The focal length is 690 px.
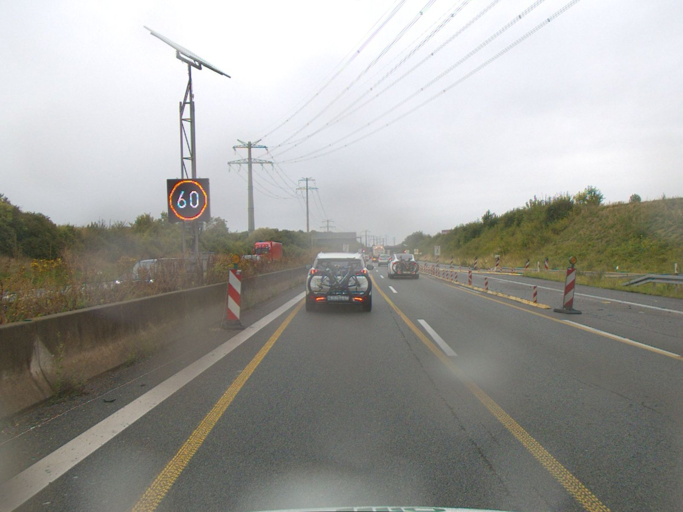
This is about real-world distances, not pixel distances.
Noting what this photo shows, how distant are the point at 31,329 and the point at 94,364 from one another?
4.40ft

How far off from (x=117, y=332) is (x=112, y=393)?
79.2 inches

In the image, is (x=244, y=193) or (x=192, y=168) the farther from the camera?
(x=192, y=168)

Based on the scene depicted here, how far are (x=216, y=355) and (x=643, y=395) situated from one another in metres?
6.01

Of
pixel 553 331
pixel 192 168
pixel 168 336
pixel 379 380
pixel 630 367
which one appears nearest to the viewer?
pixel 379 380

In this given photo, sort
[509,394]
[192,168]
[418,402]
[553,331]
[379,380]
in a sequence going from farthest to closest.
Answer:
[192,168] > [553,331] > [379,380] > [509,394] > [418,402]

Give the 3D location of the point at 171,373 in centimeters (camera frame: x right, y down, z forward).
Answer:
(-220, 145, 896)

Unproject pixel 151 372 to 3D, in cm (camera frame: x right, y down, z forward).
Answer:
(-247, 145, 902)

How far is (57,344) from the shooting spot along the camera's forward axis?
24.7 feet

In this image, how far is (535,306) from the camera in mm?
21373

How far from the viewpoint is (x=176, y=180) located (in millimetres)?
18514

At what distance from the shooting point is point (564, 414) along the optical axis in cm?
672

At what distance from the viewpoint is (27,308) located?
7.67 meters

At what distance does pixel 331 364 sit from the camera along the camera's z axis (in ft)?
32.0

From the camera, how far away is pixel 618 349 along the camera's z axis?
11384mm

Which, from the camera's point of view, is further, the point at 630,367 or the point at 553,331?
the point at 553,331

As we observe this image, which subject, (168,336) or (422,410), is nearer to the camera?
(422,410)

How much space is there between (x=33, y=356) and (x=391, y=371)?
4.39 metres

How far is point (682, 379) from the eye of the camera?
8496 mm

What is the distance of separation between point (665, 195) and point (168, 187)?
57.2 meters

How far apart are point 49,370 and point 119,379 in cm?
122

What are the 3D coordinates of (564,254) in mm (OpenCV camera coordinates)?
(21990, -179, 67528)

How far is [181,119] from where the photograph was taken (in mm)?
18682
